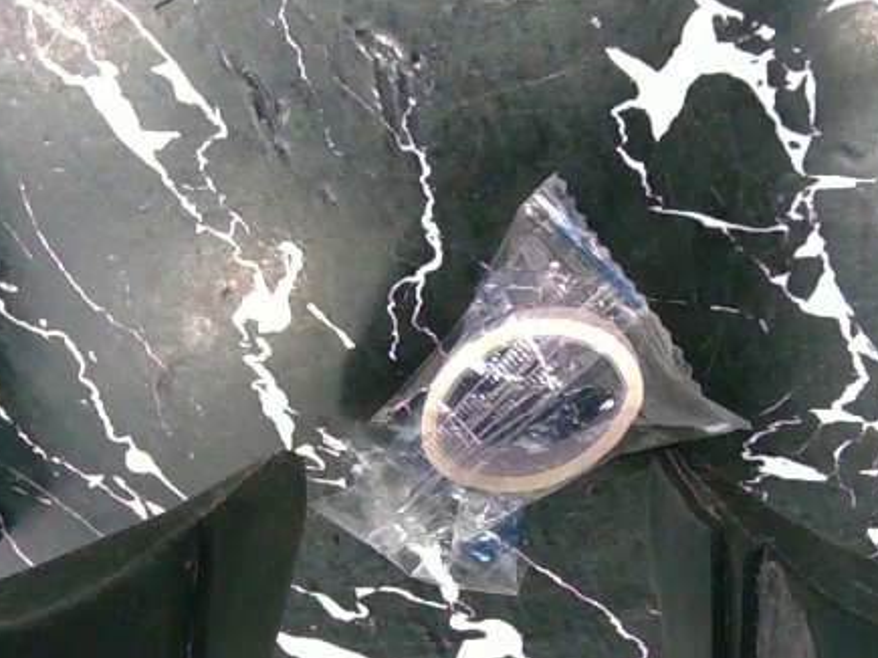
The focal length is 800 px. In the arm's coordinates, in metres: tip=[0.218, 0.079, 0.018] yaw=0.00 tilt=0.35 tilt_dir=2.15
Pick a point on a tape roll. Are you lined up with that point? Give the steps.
Tape roll: at (568, 325)
Spot straight below the gripper: (483, 437)
Gap right in the image ≈ 0.017 m
Gap up in the image ≈ 0.038 m
Image right, in the arm's axes = (cos(yaw), sin(yaw)) = (cos(0.00), sin(0.00)) = (1.000, 0.000)
Image up, in the arm's axes = (-sin(yaw), cos(yaw)) = (0.000, 1.000)
Move = gap right × image right + gap up × image up = 0.017 × (1.000, 0.000) + 0.038 × (0.000, 1.000) = (0.017, 0.038) m
Goal = tip + move = (0.218, 0.079) + (0.017, 0.038) = (0.235, 0.117) m
Distance to move = √(0.017² + 0.038²) = 0.042 m
Lined up (within 0.02 m)? 0.042 ≥ 0.02, so no
